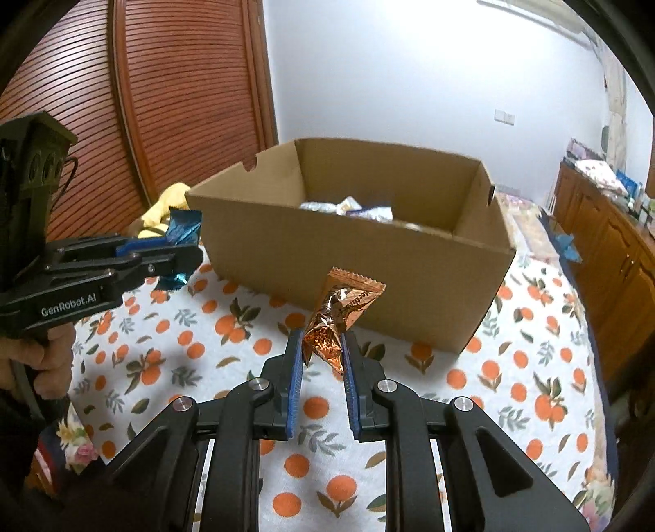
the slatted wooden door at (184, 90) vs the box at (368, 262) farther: slatted wooden door
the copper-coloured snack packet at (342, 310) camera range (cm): 13.9
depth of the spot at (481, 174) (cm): 25.8
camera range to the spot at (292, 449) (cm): 15.7
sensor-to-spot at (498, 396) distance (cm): 16.4
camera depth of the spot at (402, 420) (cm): 6.1
